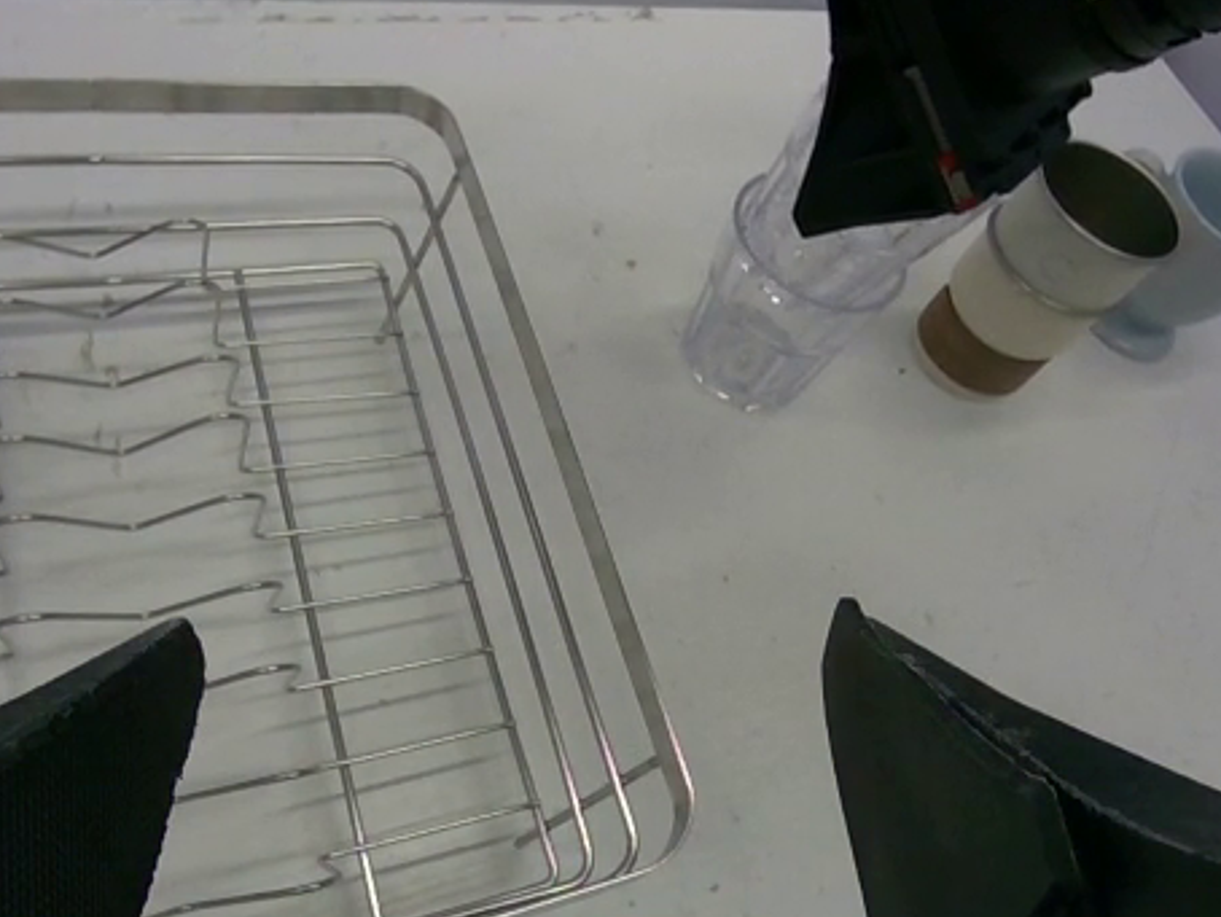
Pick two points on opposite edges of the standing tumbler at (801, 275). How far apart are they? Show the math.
Actual size ≈ 7.3 cm
Edges: (732, 214), (859, 327)
Size in pixels = √((859 − 732)² + (327 − 214)²) = 170 px
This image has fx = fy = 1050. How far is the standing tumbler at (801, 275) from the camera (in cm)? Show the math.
Distance = focal length × actual size ÷ size in pixels = 1050 × 7.3 ÷ 170 = 45.1 cm
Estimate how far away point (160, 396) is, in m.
0.439
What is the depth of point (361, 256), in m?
0.504
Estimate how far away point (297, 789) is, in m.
0.375
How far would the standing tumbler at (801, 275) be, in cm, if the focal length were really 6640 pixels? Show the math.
Distance = focal length × actual size ÷ size in pixels = 6640 × 7.3 ÷ 170 = 285.1 cm
